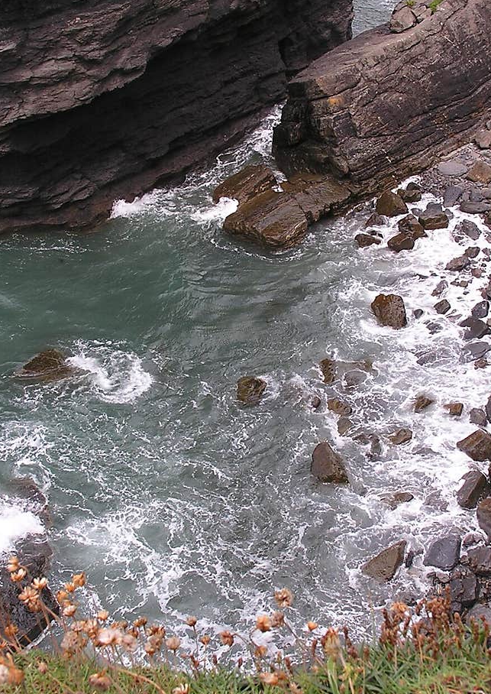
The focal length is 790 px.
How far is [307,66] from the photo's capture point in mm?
18568

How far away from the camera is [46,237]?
55.0 ft

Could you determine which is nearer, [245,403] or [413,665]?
[413,665]

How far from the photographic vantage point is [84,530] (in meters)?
10.9

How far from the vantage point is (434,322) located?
13.6 metres

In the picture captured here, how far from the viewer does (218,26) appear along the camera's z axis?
17770 millimetres

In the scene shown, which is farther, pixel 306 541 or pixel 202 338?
pixel 202 338

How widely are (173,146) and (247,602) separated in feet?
38.3

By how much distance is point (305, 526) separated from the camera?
10.7 meters

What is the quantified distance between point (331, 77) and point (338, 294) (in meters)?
5.13

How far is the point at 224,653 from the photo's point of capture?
907cm

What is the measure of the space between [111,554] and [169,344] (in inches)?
173

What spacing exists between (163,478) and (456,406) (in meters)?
4.54

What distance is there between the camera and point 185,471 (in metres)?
11.6

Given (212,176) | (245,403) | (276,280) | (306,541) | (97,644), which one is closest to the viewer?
(97,644)

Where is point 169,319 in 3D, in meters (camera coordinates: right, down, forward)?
(-1.39, -0.51, 14.45)

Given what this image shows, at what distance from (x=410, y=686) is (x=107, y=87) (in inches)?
530

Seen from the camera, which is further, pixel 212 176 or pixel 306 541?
pixel 212 176

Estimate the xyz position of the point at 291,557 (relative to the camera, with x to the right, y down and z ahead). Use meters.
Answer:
(0.60, 2.75, 10.30)

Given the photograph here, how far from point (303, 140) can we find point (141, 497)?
9404 mm

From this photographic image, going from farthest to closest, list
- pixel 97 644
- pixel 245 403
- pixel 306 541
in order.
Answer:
pixel 245 403 → pixel 306 541 → pixel 97 644

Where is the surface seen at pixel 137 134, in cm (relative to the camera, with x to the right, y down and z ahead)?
(-240, -473, 1752)

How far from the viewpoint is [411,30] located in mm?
17444
